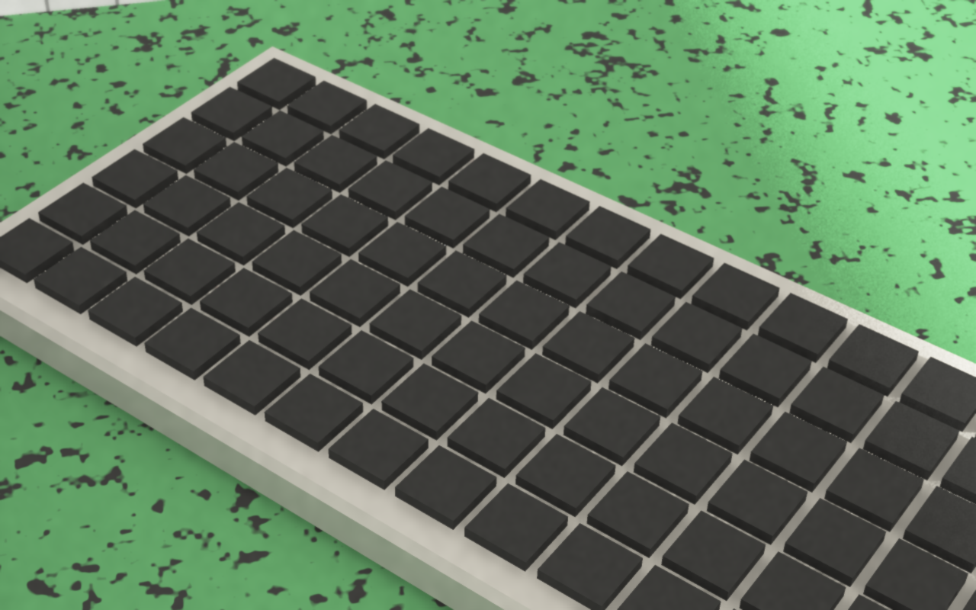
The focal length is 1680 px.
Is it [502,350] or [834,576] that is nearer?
[834,576]

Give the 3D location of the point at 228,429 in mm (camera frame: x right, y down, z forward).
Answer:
(-59, 28, 384)

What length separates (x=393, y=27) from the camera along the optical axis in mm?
538

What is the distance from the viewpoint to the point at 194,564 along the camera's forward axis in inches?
14.64

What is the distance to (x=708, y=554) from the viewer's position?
35.6 cm

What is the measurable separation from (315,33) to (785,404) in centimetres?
21.7

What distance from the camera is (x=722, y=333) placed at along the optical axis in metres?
0.408

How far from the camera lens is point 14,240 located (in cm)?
42.7

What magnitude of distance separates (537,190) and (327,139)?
61mm

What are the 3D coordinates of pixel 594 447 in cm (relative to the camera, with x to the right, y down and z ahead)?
(2.4, 3.2, 38.1)

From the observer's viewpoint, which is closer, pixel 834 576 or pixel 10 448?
pixel 834 576

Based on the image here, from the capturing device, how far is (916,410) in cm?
39.0

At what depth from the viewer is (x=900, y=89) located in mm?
519

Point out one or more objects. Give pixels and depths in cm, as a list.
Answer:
- keyboard (494, 365): 39.7 cm

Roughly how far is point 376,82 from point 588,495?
0.628 feet

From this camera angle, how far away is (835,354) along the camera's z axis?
1.323ft

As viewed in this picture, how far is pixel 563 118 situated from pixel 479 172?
58 millimetres
